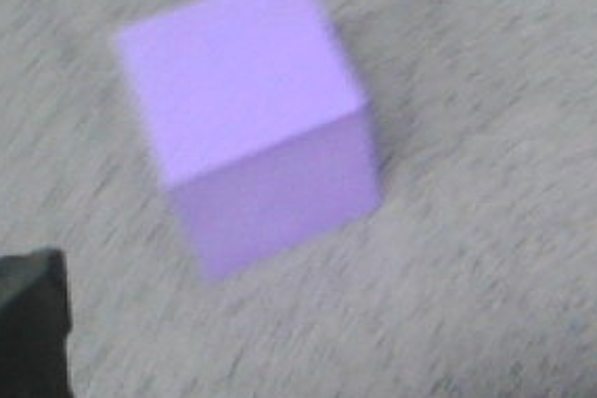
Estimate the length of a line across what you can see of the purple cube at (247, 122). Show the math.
True span ≈ 6.2 cm
Endpoints: (155, 159), (356, 79)
Span in pixels = sqrt((356 - 155)^2 + (159 - 79)^2) = 216 px
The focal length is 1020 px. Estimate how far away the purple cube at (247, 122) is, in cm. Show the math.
Depth = focal length * true span / span in pixels = 1020 * 6.2 / 216 = 29.3 cm
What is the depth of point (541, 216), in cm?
34.2
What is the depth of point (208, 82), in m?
0.307
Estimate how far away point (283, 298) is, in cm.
32.9
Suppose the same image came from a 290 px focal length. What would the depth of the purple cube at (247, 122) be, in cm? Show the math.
Depth = focal length * true span / span in pixels = 290 * 6.2 / 216 = 8.3 cm
